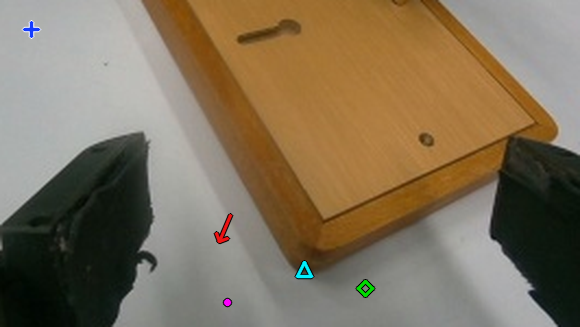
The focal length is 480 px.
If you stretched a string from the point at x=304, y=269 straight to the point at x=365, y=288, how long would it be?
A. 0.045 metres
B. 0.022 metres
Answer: B.
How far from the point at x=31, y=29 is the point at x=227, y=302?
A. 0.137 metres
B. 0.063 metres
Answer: A.
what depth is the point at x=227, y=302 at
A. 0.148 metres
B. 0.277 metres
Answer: A.
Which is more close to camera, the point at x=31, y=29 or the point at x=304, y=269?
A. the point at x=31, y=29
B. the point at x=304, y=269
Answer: B.
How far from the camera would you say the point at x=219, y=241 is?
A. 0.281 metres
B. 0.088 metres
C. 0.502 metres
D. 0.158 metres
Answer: D.
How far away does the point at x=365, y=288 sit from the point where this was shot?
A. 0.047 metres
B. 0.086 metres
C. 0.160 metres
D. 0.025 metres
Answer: C.
